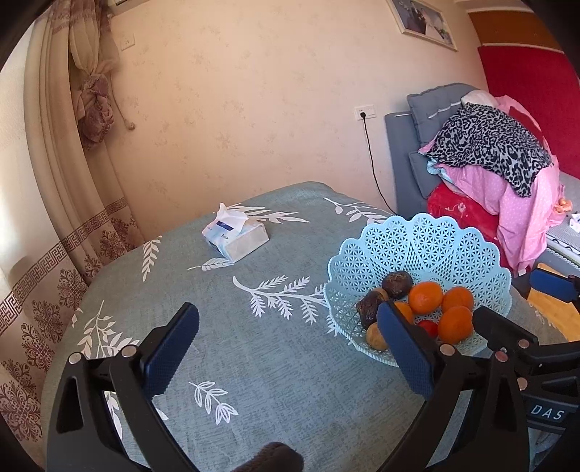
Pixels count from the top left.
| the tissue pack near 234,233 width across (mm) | 84 |
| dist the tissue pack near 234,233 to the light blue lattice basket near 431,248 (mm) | 330 |
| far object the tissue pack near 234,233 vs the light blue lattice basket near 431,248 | tissue pack |
